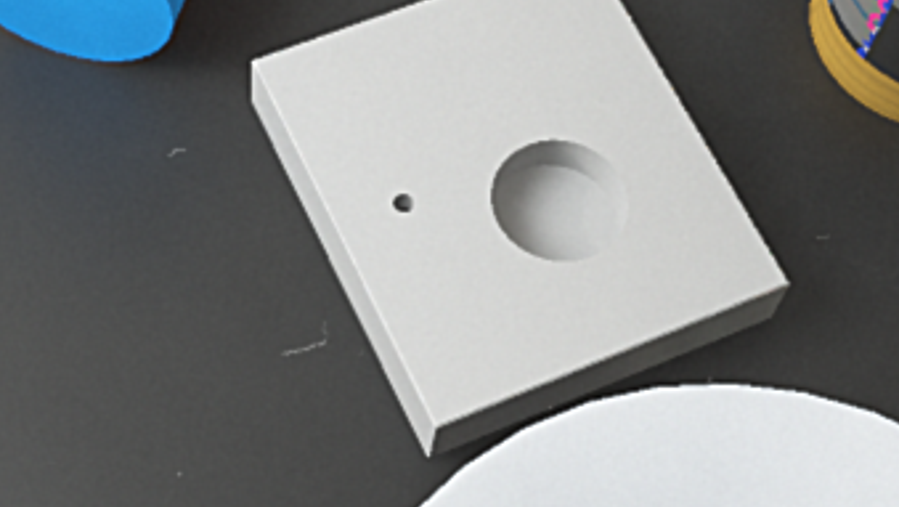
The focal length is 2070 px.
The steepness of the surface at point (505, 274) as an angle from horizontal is 0 deg.
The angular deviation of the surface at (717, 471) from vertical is 63 deg.
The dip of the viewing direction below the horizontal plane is 63 deg.
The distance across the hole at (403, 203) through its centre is 0.5 cm.
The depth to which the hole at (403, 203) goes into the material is 0.6 cm.
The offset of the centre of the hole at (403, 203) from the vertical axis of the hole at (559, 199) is 3.6 cm.
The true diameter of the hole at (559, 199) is 3.2 cm.
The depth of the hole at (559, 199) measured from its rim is 1.2 cm.
